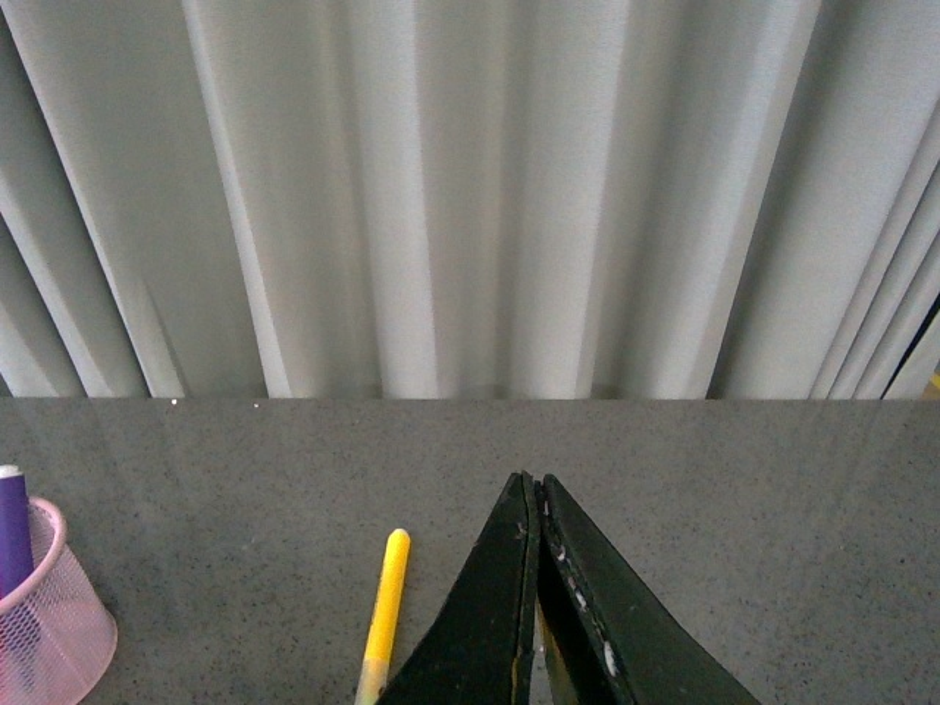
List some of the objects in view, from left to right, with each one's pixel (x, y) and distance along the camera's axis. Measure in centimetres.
purple marker: [16, 564]; 30.7 cm
pink mesh cup: [58, 638]; 30.2 cm
yellow marker: [381, 638]; 34.9 cm
white curtain: [394, 199]; 47.6 cm

